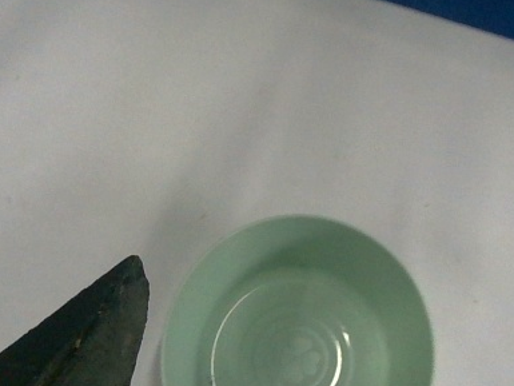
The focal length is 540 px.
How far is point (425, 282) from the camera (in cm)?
29.8
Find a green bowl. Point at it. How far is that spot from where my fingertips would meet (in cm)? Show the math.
Where the fingertips would meet: at (370, 281), depth ≈ 10.1 cm
Green bowl: at (299, 351), depth ≈ 27.6 cm
Ahead = object depth - fingertip depth = 27.6 - 10.1 = 17.5 cm
Right of the fingertips ≈ -2.1 cm
Down from the fingertips ≈ 7.6 cm
Total distance = √(ahead² + right² + down²) = √(17.5² + (-2.1)² + 7.6²) = 19.2 cm
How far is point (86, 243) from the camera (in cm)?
28.7
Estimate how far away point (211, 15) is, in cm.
38.7
